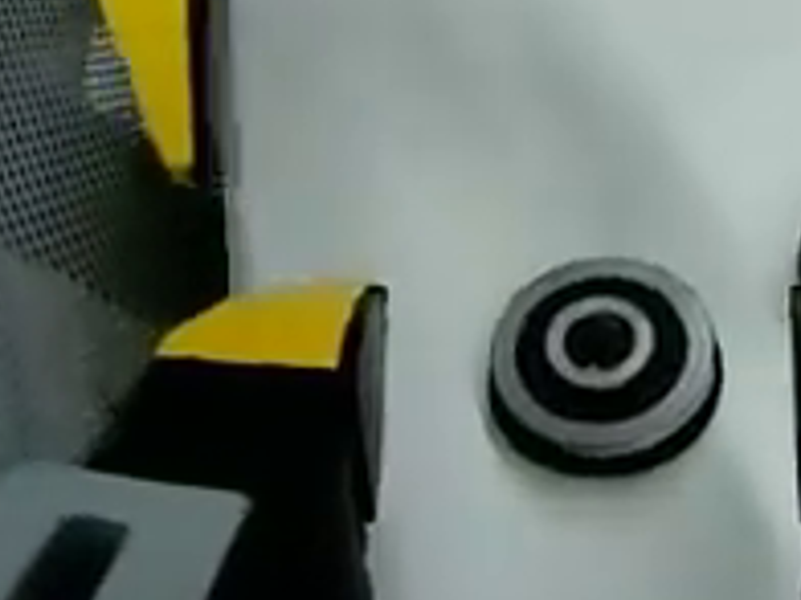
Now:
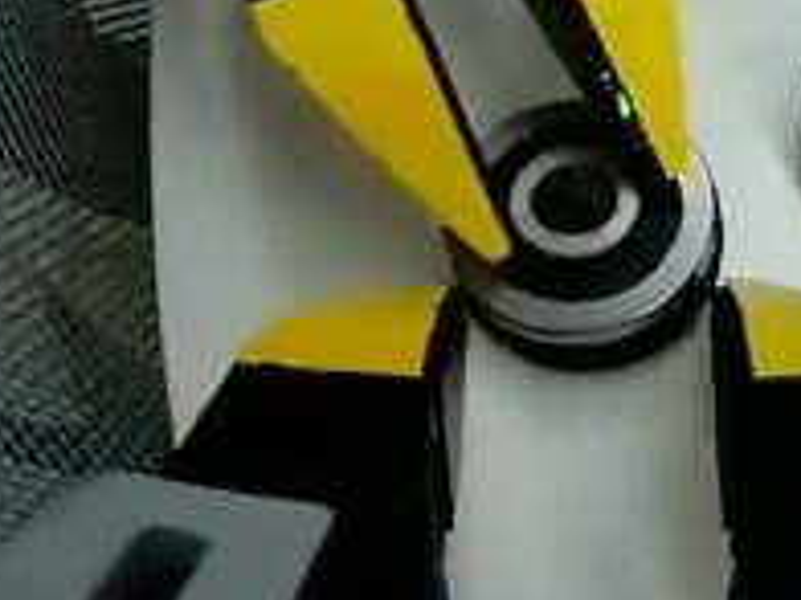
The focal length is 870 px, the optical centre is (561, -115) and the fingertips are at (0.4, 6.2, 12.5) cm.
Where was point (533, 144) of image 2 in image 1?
[566, 294]
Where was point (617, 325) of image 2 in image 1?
[639, 440]
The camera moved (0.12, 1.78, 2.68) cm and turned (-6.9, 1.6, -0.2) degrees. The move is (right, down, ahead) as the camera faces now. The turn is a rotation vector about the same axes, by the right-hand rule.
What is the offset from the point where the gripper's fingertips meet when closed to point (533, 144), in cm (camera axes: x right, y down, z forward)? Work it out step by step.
In image 1: (566, 294)
Lens distortion: too large to triangulate
Depth by eye ≈ 13.1 cm
Right of the camera = (x − centre x) × depth / focal length = (533 − 561) × 13.1 / 870 = -0.4 cm
Down from the camera = (y − centre y) × depth / focal length = (144 − (-115)) × 13.1 / 870 = 3.9 cm
From the fingertips = (right, down, depth) − fingertips = (-0.4, 3.9, 13.1) − (0.4, 6.2, 12.5) = (-0.8, -2.3, 0.6) cm
Would the fingertips close on that exact spot? no
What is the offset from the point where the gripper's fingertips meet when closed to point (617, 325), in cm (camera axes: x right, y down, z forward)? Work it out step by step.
In image 1: (639, 440)
Lens distortion: too large to triangulate
Depth by eye ≈ 10.9 cm
Right of the camera ≈ 0.8 cm
Down from the camera ≈ 6.1 cm
From the fingertips = (right, down, depth) − fingertips = (0.8, 6.1, 10.9) − (0.4, 6.2, 12.5) = (0.4, -0.1, -1.6) cm
Would the fingertips close on that exact spot? yes
